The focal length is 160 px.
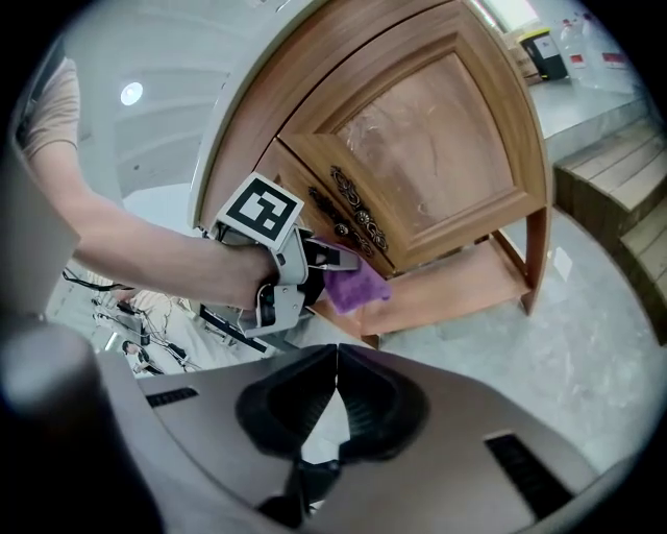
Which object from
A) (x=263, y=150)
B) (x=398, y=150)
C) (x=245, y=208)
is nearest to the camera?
(x=245, y=208)

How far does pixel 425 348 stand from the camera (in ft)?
1.664

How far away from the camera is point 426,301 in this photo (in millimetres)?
476

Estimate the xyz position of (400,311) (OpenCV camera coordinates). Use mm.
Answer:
(233, 146, 534)

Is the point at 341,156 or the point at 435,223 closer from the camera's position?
the point at 341,156

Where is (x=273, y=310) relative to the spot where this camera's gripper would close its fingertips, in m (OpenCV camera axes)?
(-0.058, -0.012, 0.049)

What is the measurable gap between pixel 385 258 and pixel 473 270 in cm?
36.9

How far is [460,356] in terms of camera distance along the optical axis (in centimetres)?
40.4

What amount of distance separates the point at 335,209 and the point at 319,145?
0.089m

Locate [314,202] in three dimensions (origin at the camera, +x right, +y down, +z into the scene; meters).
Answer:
(-0.032, -0.101, 0.223)

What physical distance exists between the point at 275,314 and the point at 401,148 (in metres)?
0.236

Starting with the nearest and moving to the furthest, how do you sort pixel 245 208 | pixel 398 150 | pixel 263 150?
pixel 245 208 → pixel 398 150 → pixel 263 150

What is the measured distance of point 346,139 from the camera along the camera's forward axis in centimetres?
15.7

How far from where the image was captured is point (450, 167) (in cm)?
14.7

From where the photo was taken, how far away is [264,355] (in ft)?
4.355

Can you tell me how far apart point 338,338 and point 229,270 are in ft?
2.722

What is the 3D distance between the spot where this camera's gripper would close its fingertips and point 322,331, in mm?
947

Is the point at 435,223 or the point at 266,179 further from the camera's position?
the point at 435,223

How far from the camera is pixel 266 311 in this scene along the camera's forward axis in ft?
0.516

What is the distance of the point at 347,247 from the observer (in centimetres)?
26.5

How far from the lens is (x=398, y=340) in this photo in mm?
604

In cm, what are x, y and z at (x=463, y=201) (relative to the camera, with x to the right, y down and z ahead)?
(17.3, -9.4, 17.0)

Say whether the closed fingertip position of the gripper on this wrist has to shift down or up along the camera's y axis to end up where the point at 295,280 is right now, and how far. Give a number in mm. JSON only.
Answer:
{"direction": "up", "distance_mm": 44}

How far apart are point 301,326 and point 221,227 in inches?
46.04

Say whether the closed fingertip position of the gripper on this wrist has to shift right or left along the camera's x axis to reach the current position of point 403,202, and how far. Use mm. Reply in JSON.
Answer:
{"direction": "right", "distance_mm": 101}

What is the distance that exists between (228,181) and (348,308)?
0.292m

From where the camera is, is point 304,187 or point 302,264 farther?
point 304,187
